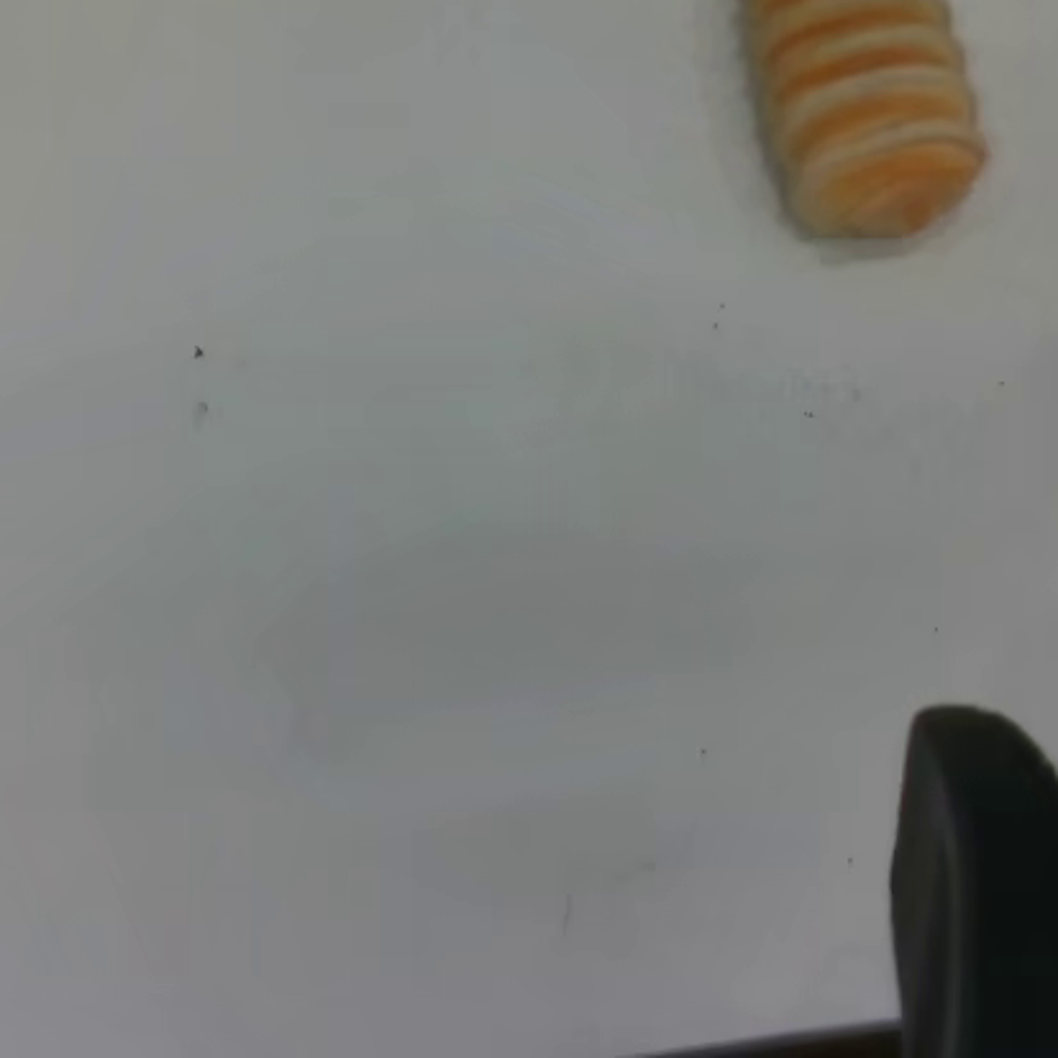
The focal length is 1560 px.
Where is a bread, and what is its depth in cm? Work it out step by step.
Position in the image: (859, 47)
Opposite edges: (754, 74), (952, 21)
Span in the image = √((952 - 754)² + (74 - 21)²) = 205 px
Real span ≈ 6.3 cm
Distance = focal length × real span / span in the image = 1560 × 6.3 / 205 = 47.9 cm
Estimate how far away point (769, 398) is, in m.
0.479
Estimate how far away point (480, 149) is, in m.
0.529
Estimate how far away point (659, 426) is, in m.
0.477
